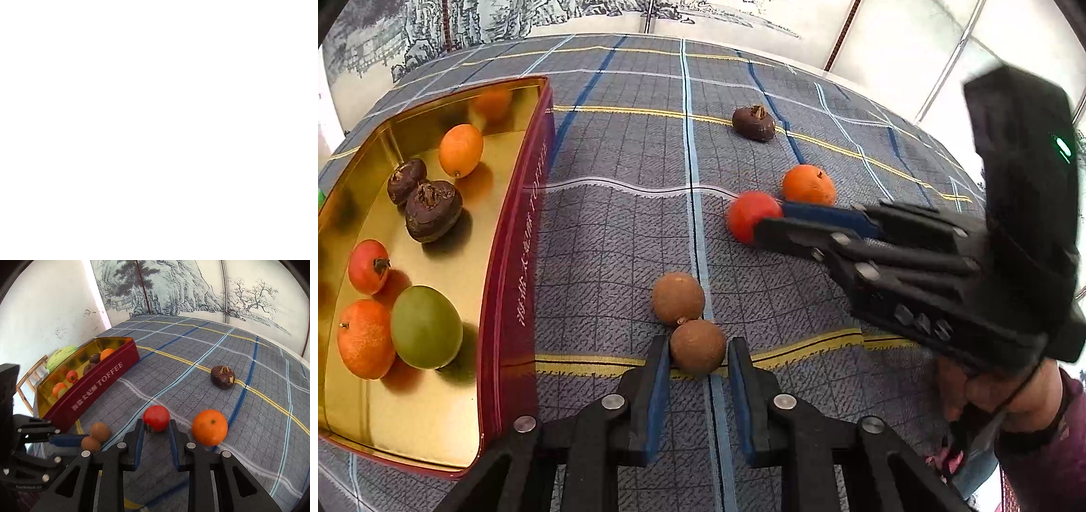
How far is the orange @ column 209, row 426 from where the picture was taken (inches)? -> 4 in
What's the range from the camera to the red fruit @ column 156, row 418 (inches)? -> 5 in
Report the depth value at the dark chestnut-like fruit @ column 222, row 377. Use inches. -> 6 in
Pixel column 101, row 455 further away than pixel column 83, row 352? Write 1 for yes and 0 for no. -> 0
Depth reading at pixel column 152, row 346 (inches)? -> 12 in
Estimate how far from the lens pixel column 104, row 347 is. Use inches. -> 12 in
